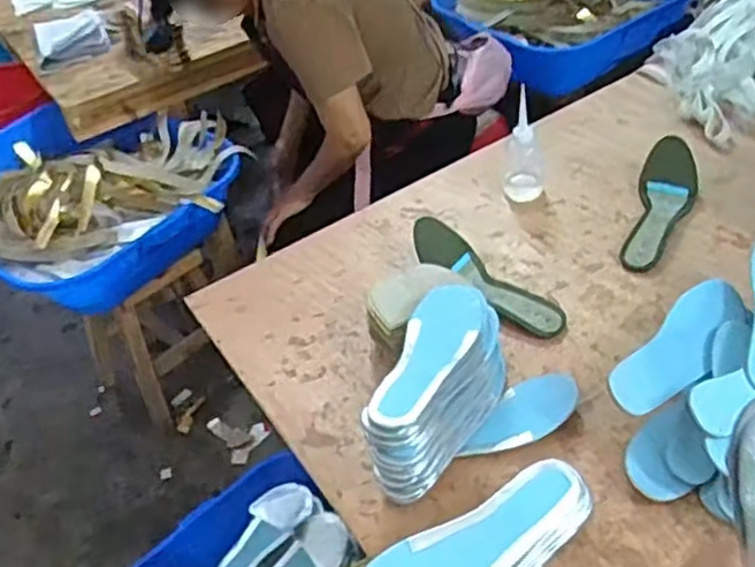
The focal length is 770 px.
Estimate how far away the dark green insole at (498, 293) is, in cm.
108.7
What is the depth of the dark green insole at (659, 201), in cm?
117.2
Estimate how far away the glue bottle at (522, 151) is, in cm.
120.8
